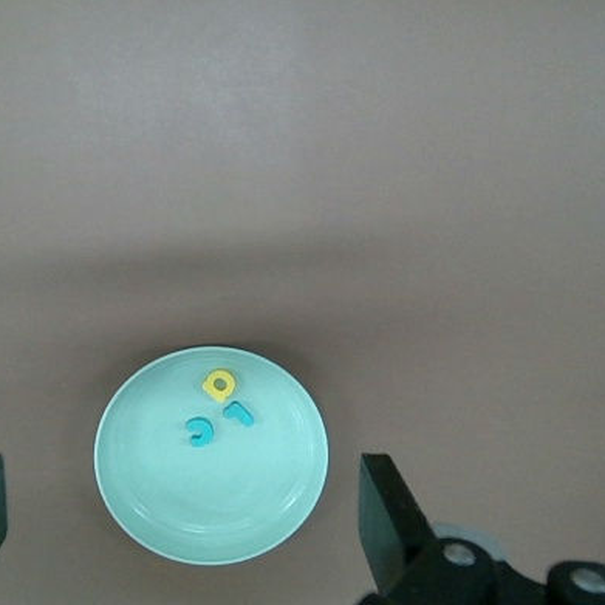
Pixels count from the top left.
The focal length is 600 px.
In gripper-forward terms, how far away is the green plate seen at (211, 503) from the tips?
35.2 centimeters
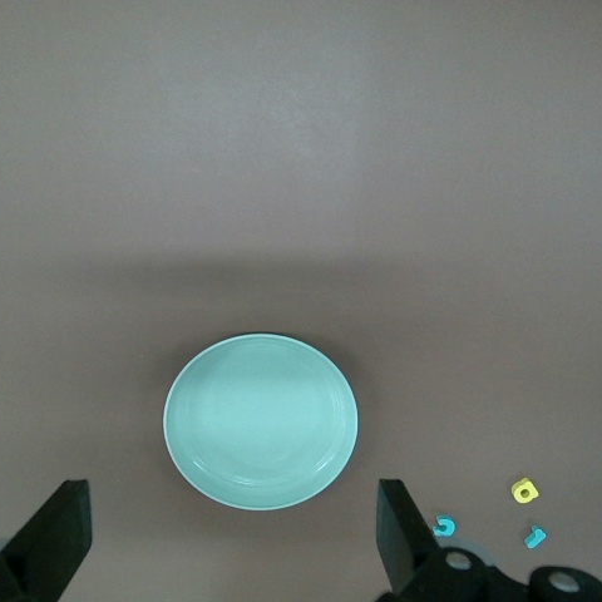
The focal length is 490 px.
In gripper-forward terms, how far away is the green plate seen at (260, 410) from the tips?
34.4 centimeters
